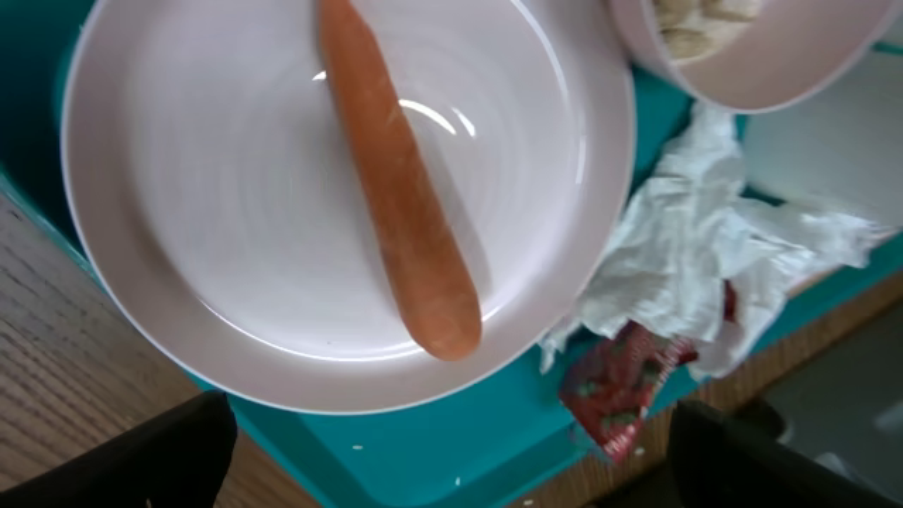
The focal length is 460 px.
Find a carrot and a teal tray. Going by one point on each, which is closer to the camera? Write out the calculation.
Carrot: at (433, 291), depth ≈ 17.1 cm
Teal tray: at (494, 449), depth ≈ 26.9 cm
Compare the depths: 17.1 < 26.9
Closer: carrot
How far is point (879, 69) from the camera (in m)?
0.187
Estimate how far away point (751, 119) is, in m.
0.219
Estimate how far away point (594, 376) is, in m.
0.215
